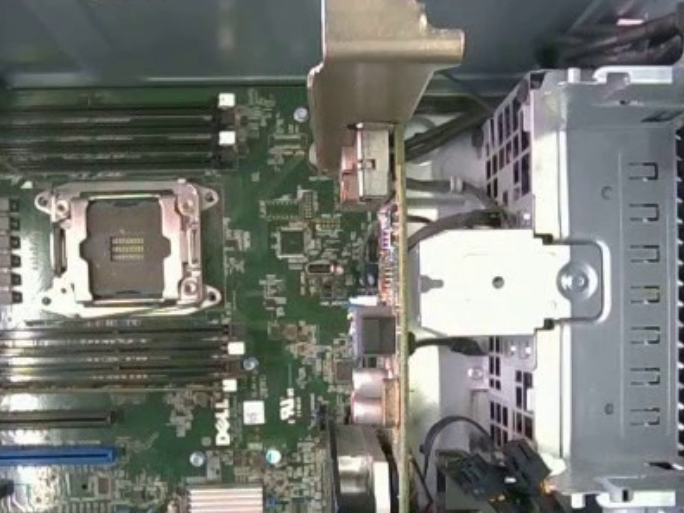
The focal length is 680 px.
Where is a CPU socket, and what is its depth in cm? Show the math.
Pixel: (126, 237)
Endpoints: (53, 250), (201, 247)
Apparent size = √((201 − 53)² + (250 − 247)²) = 148 px
True size ≈ 8.4 cm
Distance = focal length × true size / apparent size = 680 × 8.4 / 148 = 38.6 cm
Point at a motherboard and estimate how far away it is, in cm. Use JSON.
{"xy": [120, 272], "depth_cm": 38.2}
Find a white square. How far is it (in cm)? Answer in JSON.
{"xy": [254, 408], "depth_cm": 38.9}
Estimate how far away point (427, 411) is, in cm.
40.7
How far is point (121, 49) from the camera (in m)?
0.336
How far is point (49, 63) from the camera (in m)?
0.354
